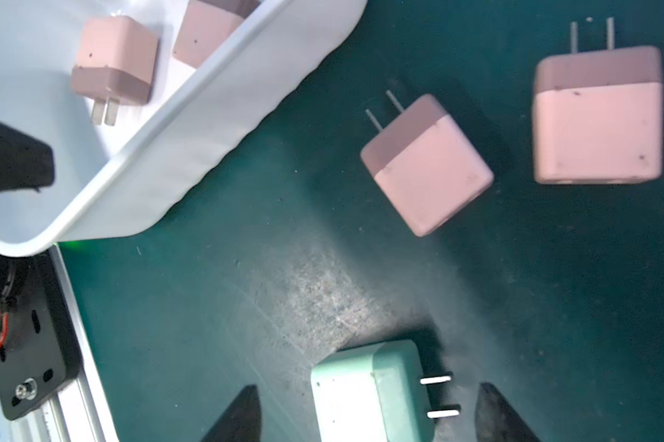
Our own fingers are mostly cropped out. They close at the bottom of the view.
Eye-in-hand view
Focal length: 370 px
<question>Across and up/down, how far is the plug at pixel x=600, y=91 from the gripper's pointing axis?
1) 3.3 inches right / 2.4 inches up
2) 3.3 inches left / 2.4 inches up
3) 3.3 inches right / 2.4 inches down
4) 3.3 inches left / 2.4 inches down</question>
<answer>1</answer>
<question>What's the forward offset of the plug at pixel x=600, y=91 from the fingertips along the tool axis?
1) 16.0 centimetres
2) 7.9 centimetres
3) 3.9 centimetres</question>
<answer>2</answer>
